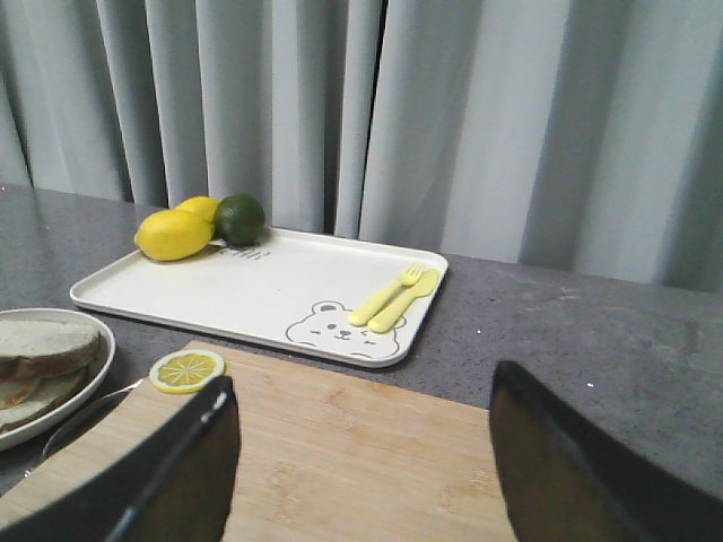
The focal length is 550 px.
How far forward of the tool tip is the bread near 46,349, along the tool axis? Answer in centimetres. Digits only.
28.2

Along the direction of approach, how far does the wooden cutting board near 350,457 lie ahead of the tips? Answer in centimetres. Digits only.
21.3

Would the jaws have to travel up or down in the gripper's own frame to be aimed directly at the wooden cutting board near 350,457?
down

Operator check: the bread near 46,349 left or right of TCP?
left

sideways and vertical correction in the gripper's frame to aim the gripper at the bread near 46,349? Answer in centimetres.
left by 24.6, then down by 14.8

